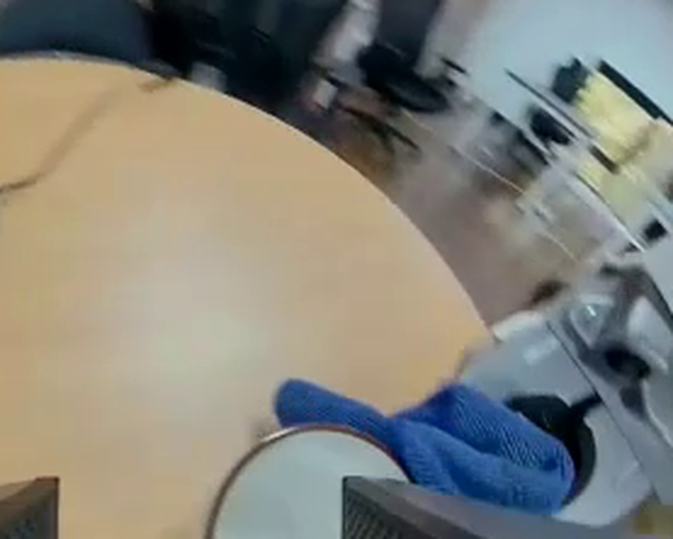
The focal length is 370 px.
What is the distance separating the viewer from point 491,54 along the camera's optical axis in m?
3.067

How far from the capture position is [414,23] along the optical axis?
7.195 ft

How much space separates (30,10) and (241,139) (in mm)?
761

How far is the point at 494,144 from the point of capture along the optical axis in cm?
346.5

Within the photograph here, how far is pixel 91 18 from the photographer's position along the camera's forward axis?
2.150ft

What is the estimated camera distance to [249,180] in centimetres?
36.3

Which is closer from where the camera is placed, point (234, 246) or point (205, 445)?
point (205, 445)

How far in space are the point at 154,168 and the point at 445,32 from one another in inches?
130.22

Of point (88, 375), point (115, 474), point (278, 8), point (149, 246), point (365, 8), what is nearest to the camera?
point (115, 474)

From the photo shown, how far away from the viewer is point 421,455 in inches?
4.81

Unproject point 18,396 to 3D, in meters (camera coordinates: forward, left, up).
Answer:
(0.140, 0.167, -0.069)

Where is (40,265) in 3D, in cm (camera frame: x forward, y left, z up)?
(19.7, 19.9, 0.7)

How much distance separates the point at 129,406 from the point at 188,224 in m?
0.164

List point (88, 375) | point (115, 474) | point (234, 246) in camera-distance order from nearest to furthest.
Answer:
point (115, 474) < point (88, 375) < point (234, 246)

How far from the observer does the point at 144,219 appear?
269mm

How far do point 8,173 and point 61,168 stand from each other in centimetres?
5.0

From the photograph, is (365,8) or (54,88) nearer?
(54,88)

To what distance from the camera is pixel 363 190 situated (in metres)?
0.447

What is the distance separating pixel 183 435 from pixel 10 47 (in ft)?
3.317

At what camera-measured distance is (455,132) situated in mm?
3289

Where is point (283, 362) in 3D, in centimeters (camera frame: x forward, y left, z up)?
(24.2, 3.4, -6.3)

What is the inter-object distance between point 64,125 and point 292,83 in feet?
2.167

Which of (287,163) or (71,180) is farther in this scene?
(287,163)
